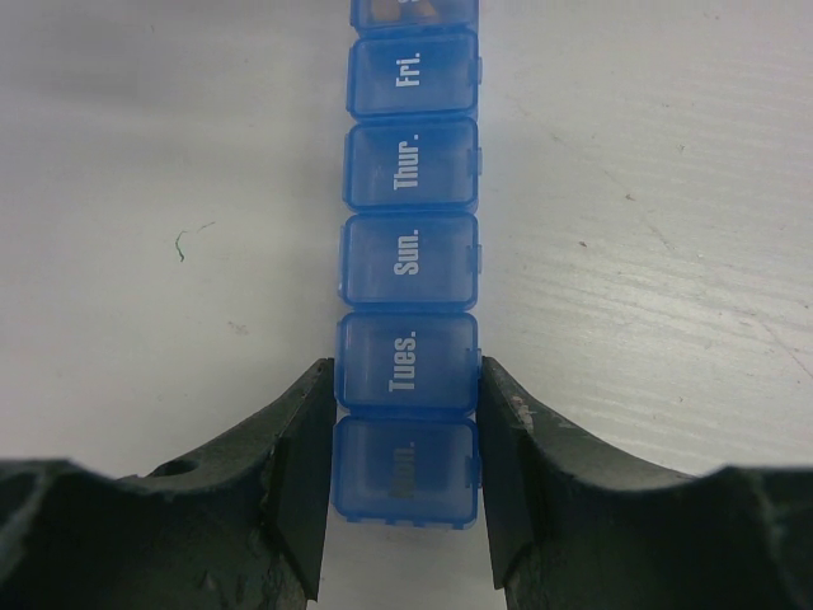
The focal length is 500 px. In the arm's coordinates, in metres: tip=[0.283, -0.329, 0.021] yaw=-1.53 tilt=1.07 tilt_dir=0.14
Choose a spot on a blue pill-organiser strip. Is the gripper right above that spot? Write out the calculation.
Blue pill-organiser strip: at (410, 473)
Where the gripper would land: (406, 368)
Offset right in the picture: about 0.003 m
Offset up in the picture: about -0.028 m
Picture right, in the arm's axes = (cos(yaw), sin(yaw)) = (cos(-1.53), sin(-1.53)) = (0.041, -0.999)
Picture up, in the arm's axes = (-sin(yaw), cos(yaw)) = (0.999, 0.041)
Move = offset right * picture right + offset up * picture up = 0.003 * (0.041, -0.999) + (-0.028) * (0.999, 0.041) = (-0.028, -0.004) m
Goal = tip + move = (0.283, -0.329) + (-0.028, -0.004) = (0.255, -0.333) m
Length of the move = sqrt((-0.028)^2 + (-0.004)^2) = 0.028 m
Lined up (within 0.02 m)? 0.028 >= 0.02, so no
